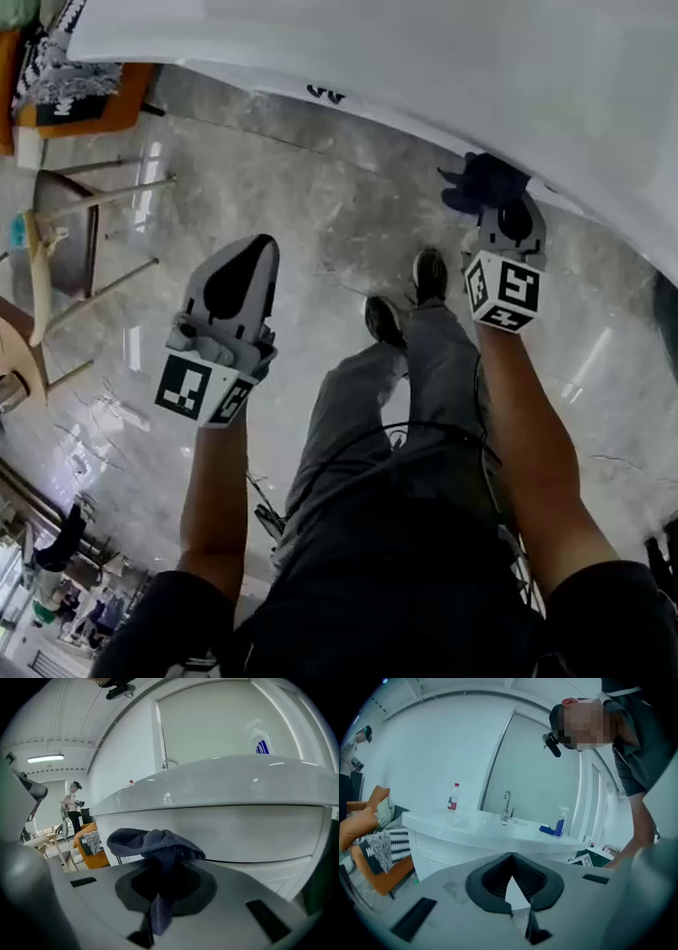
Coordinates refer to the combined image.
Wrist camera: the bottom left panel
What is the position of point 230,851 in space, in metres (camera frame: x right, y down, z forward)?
(0.095, 0.056, 0.102)

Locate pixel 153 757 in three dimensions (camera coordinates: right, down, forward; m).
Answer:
(-0.147, -0.542, 0.641)

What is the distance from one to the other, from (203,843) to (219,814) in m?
0.05

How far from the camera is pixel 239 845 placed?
94 millimetres

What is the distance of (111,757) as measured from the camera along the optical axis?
1035 mm

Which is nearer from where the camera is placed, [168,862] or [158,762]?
[168,862]

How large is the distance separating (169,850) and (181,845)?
16 mm

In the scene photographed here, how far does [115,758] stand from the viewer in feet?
3.17

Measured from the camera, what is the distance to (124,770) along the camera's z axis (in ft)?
2.91

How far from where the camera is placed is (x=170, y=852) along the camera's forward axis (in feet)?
0.30

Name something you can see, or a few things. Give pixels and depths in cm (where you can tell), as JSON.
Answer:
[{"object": "cloth", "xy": [154, 843]}, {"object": "overhanging countertop", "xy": [222, 784]}, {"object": "sink cabinet", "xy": [228, 834], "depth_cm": 10.1}]

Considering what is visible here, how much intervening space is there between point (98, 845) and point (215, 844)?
1019 millimetres

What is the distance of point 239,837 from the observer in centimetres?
9.3

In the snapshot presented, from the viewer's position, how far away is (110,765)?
107.9 cm

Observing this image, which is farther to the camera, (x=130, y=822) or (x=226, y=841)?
(x=130, y=822)

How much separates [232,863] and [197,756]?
0.81m

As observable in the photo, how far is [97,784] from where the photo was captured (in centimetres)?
154.8

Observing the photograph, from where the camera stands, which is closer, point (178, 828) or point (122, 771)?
point (178, 828)
